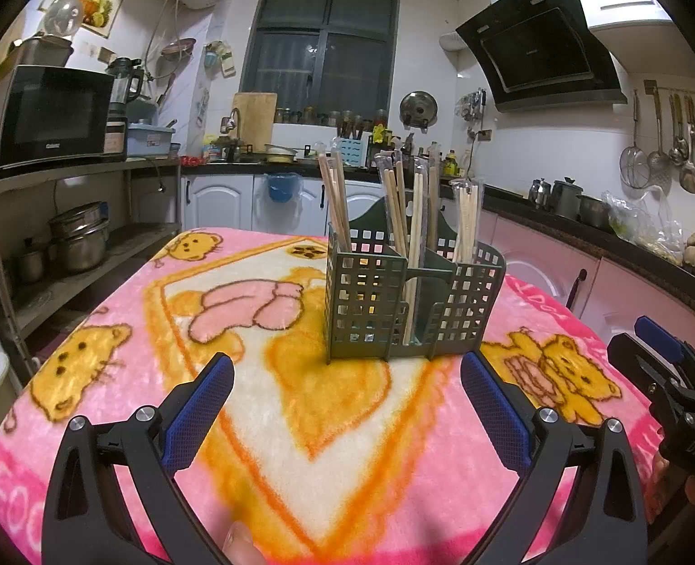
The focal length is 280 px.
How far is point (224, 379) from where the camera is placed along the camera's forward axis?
0.327 ft

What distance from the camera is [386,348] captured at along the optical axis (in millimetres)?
269

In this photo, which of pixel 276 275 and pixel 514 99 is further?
pixel 514 99

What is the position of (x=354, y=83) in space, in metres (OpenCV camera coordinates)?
(0.060, -1.537, 1.763)

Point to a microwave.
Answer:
(54, 115)

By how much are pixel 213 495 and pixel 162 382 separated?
11.9 centimetres

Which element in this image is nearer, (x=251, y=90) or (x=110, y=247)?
(x=110, y=247)

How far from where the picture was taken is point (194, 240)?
55.3 cm

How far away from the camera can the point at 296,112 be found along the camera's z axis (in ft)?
5.77

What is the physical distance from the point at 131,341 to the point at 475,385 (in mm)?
315

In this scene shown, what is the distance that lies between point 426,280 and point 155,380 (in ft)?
0.91

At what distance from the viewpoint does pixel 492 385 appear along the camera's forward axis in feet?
0.27

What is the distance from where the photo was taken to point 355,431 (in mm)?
188

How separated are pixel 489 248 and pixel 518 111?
1537mm

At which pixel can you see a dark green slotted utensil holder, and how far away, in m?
(412,301), 0.273 m

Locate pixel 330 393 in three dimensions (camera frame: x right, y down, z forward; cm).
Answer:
(-1.4, 9.4, 22.3)

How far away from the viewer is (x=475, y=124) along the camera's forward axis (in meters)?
1.58

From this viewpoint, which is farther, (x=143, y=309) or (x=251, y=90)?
(x=251, y=90)

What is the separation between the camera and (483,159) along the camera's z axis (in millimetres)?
1542
